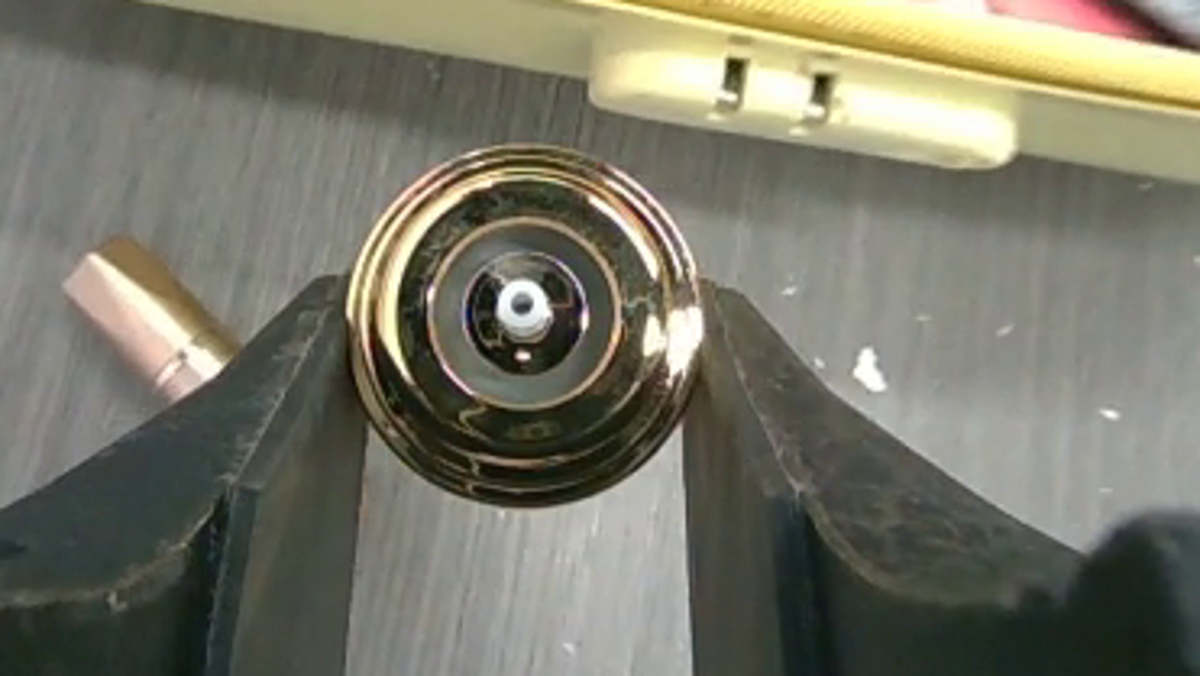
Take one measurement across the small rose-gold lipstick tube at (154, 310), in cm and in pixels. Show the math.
Physical size ≈ 1.9 cm
Opposite edges: (118, 344), (183, 285)
Size in pixels = √((183 − 118)² + (344 − 285)²) = 88 px
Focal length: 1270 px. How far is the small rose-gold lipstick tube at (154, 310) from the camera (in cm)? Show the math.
Depth = focal length × physical size / size in pixels = 1270 × 1.9 / 88 = 27.4 cm
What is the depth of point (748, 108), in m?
0.227
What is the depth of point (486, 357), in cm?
11.6
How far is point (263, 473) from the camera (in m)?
0.090
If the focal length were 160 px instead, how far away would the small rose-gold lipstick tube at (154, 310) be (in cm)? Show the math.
Depth = focal length × physical size / size in pixels = 160 × 1.9 / 88 = 3.5 cm
